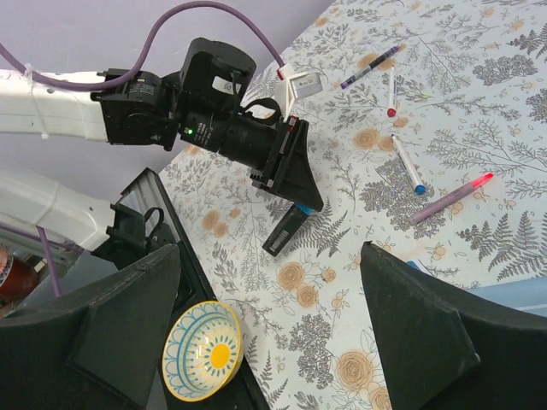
(1) If the picture were mirrored vertically, on which side of the pink pen near 450,198 would the black marker near 291,229 show up, right or left?
A: right B: left
Solution: B: left
(2) Suppose the picture is spun 180°: on which side of the black marker near 291,229 does the pink pen near 450,198 land, right or left?
A: left B: right
Solution: A: left
